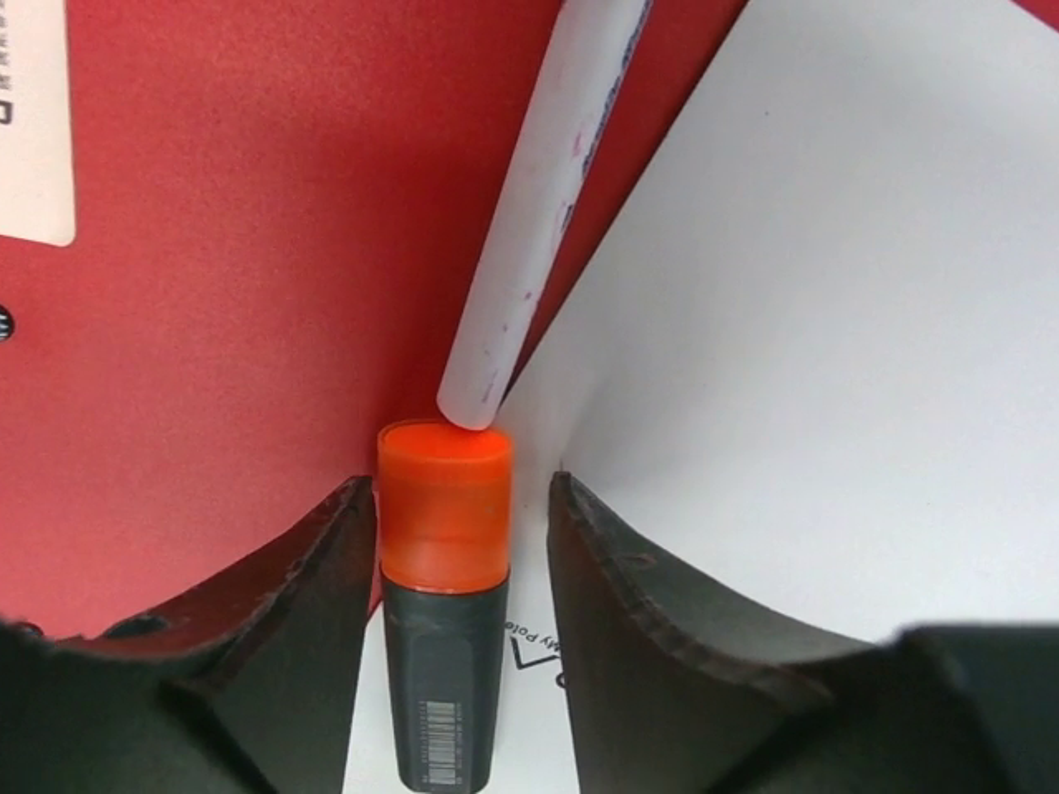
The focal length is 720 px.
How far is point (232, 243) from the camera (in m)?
0.126
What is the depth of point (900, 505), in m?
0.148
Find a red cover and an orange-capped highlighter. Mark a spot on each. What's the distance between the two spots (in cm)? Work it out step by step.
Red cover: pixel (111, 447), depth ≈ 14.8 cm
Orange-capped highlighter: pixel (442, 463), depth ≈ 13.3 cm
Difference in the image plane ≈ 6.9 cm
Depth difference = 14.8 - 13.3 = 1.5 cm
Total distance = sqrt(difference in the image plane^2 + depth difference^2) = sqrt(6.9^2 + 1.5^2) = 7.1 cm
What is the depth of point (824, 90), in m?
0.113
